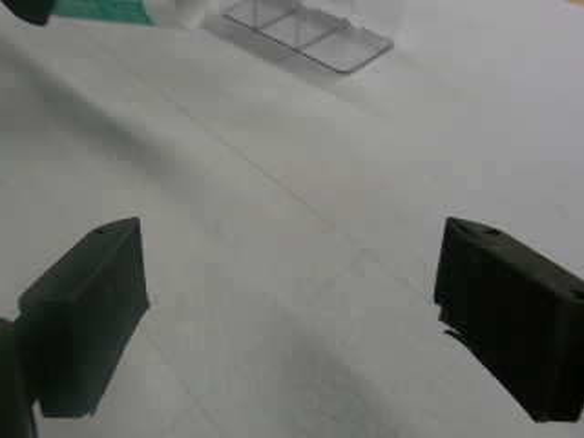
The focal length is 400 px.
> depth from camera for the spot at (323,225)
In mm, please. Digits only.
187
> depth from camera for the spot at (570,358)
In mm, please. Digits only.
69
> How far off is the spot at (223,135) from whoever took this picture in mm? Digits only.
221
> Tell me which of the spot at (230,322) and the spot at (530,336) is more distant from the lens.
spot at (230,322)
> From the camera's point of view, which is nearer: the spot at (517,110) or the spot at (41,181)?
spot at (41,181)
